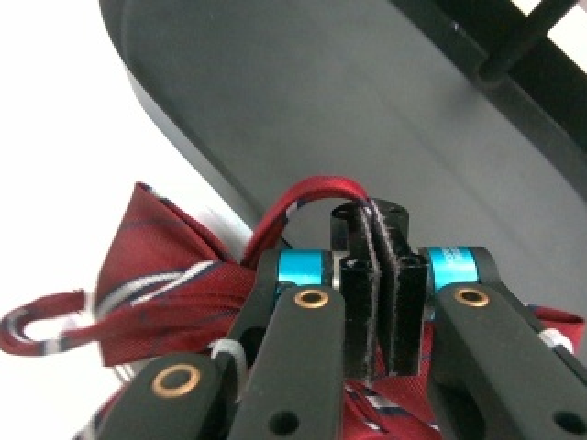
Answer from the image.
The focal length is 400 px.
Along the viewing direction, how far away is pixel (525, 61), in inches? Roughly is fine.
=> 7 in or so.
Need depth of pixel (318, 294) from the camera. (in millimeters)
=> Looks like 71 mm.
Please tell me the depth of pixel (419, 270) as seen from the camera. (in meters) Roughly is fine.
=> The camera is 0.08 m from pixel (419, 270).
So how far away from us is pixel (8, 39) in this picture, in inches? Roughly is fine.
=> Looks like 7 in.
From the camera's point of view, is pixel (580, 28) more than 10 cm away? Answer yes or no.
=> yes
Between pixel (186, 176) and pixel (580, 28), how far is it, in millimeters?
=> ~270 mm
